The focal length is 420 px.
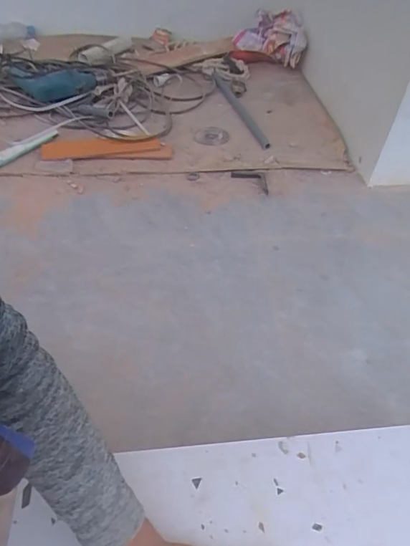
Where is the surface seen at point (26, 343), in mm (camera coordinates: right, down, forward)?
(-160, 63, 373)

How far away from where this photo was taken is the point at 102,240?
910mm

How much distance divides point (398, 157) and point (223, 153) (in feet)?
1.502

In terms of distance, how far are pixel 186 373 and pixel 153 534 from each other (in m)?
0.303

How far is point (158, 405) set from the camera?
0.649 m

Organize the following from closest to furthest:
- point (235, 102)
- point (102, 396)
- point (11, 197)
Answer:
point (102, 396)
point (11, 197)
point (235, 102)

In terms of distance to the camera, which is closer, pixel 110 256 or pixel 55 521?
pixel 55 521

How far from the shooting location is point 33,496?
45.0 cm

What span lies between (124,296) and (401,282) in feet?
1.819

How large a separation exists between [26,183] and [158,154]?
333mm

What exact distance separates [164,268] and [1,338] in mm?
529

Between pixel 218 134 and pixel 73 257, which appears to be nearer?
pixel 73 257

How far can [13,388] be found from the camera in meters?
0.361

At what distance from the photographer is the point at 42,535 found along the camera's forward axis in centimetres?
42.9

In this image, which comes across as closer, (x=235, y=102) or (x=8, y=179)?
(x=8, y=179)

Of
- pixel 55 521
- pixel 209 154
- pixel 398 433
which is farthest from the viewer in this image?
pixel 209 154

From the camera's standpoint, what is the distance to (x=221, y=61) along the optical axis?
1374 mm

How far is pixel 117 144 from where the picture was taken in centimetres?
111.4

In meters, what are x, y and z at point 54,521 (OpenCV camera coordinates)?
(-0.158, 0.261, 0.437)

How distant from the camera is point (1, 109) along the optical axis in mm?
1200

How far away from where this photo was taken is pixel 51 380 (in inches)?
15.15

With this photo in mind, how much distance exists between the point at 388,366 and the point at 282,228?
37.3 centimetres

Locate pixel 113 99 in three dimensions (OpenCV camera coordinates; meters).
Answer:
(-0.270, -0.513, 1.228)
